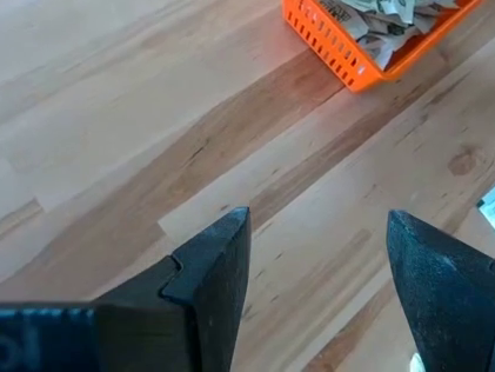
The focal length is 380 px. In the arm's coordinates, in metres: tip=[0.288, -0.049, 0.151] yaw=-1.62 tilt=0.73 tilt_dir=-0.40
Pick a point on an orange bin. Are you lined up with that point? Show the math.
Orange bin: at (346, 58)
Going straight down, the gripper lands at: (236, 266)
Error right in the picture ≈ 0.066 m
Error up in the picture ≈ 0.144 m
Picture right, in the arm's axes = (cos(yaw), sin(yaw)) = (cos(-1.62), sin(-1.62)) = (-0.049, -0.999)
Picture up, in the arm's axes = (-sin(yaw), cos(yaw)) = (0.999, -0.049)
Move = error right × picture right + error up × picture up = 0.066 × (-0.049, -0.999) + 0.144 × (0.999, -0.049) = (0.141, -0.073) m
Goal = tip + move = (0.288, -0.049) + (0.141, -0.073) = (0.429, -0.122) m
Length of the move = √(0.141² + (-0.073)²) = 0.159 m
Lined up (within 0.02 m)? 0.159 ≥ 0.02, so no
